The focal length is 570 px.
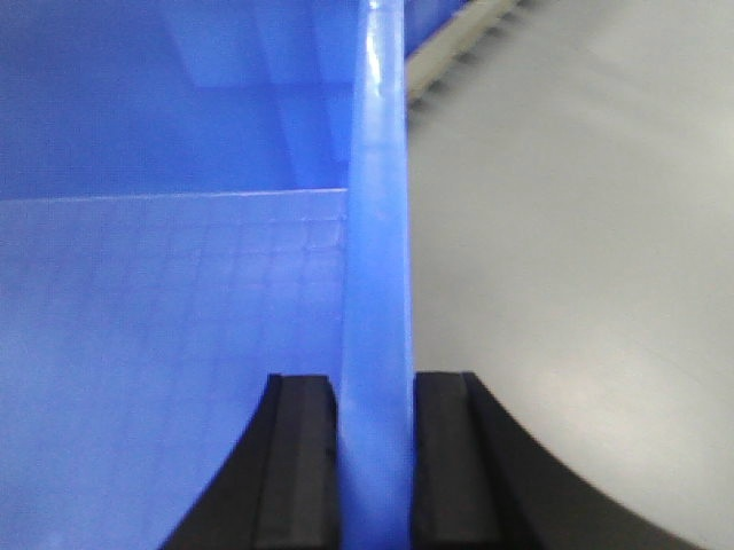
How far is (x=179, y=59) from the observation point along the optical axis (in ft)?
0.87

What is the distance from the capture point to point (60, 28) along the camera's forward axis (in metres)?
0.25

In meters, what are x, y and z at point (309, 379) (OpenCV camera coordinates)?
(-0.012, 0.025, 0.115)

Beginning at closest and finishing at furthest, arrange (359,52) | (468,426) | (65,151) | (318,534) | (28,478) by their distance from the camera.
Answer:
(318,534) < (468,426) < (359,52) < (28,478) < (65,151)

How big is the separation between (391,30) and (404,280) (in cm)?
11.1

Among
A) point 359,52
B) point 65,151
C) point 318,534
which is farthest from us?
point 65,151

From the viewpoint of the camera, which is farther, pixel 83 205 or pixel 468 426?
pixel 83 205

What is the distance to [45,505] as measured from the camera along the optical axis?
0.849ft

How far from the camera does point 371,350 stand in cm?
12.7

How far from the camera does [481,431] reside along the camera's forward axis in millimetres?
97

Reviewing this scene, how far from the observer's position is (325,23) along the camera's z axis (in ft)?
0.80

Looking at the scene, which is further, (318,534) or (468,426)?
(468,426)

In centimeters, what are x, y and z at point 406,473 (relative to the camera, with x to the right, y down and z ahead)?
(0.7, 4.0, 10.4)

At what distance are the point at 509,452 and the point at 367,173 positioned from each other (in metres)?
0.10

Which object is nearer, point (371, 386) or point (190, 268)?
point (371, 386)

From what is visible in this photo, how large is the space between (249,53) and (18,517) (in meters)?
0.23

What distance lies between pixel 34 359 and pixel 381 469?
0.26 m

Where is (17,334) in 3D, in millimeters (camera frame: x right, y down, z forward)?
(-187, 42, 308)

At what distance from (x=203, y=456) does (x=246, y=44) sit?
0.625 ft

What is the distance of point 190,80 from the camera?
274 mm

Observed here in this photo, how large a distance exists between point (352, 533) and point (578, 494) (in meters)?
0.04

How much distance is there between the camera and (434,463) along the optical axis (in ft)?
0.31

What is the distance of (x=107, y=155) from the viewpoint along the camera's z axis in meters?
0.32
